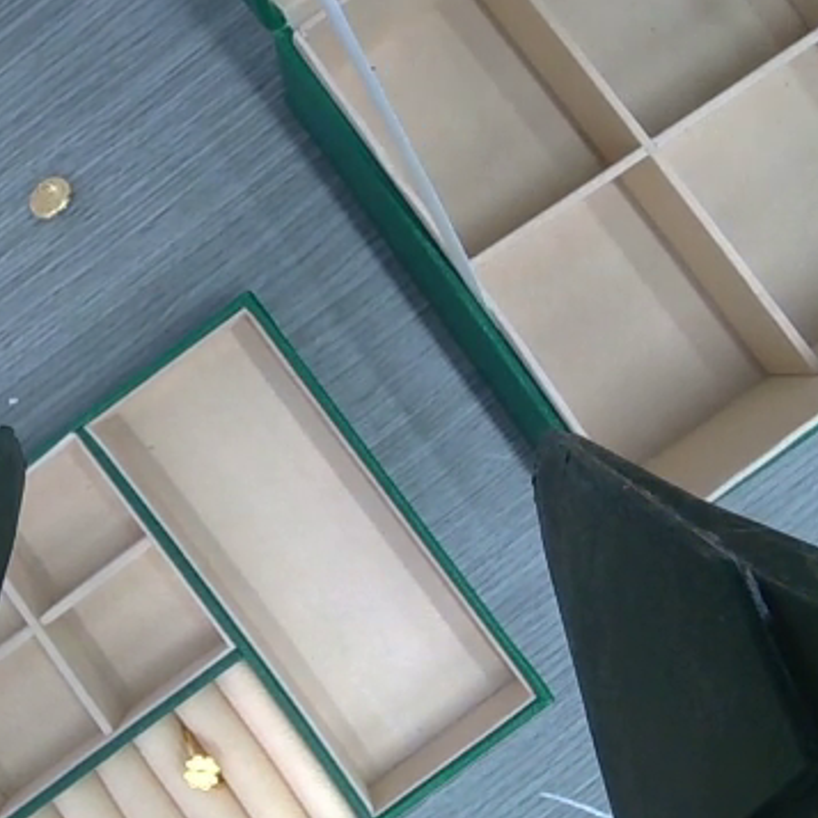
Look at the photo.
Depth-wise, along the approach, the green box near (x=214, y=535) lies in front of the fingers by 2.2 in.
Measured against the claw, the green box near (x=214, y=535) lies left.
